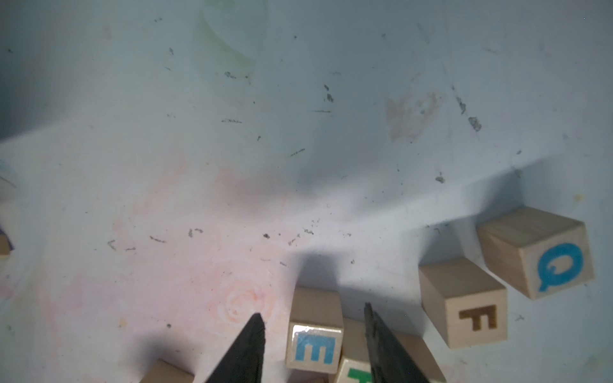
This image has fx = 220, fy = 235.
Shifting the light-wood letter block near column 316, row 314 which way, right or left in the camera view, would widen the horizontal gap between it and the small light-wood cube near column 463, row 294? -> left
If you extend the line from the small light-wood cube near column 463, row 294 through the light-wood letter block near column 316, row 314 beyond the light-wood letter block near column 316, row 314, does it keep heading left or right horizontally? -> left
